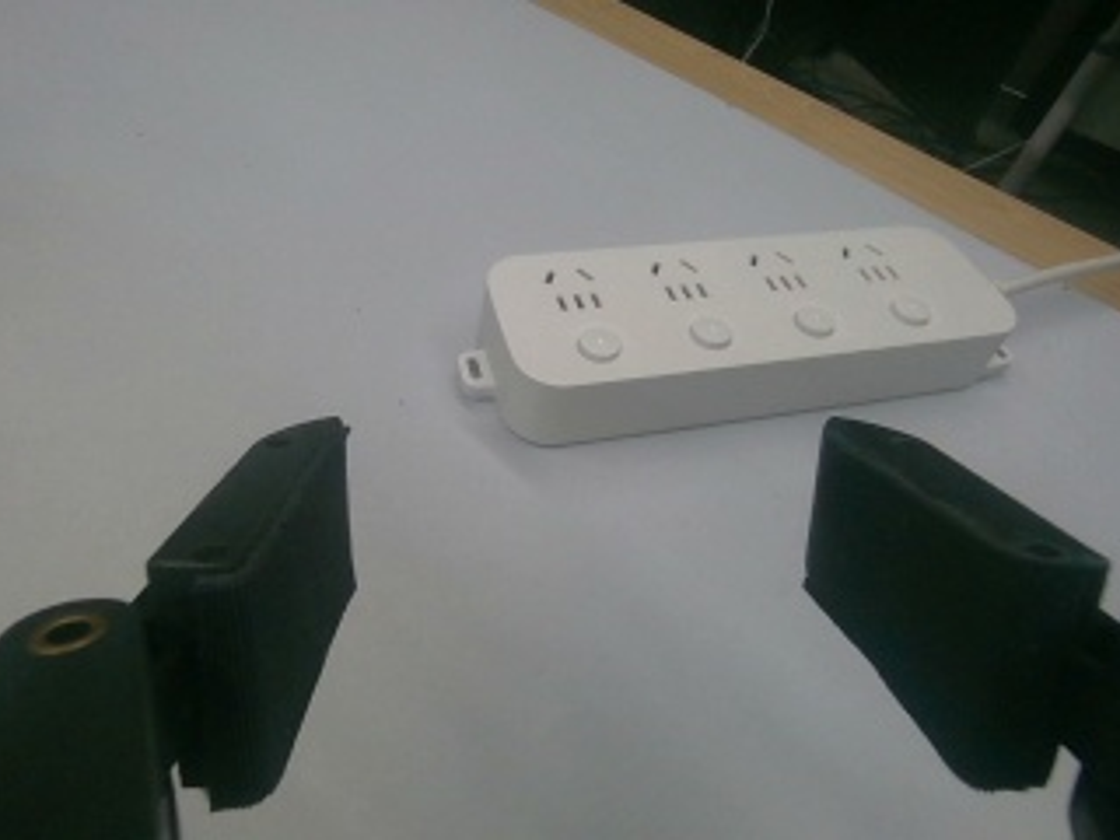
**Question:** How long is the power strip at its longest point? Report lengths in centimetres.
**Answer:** Around 21.0 cm, longest side.

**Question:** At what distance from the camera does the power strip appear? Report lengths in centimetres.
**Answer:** Somewhere near 26.2 cm.

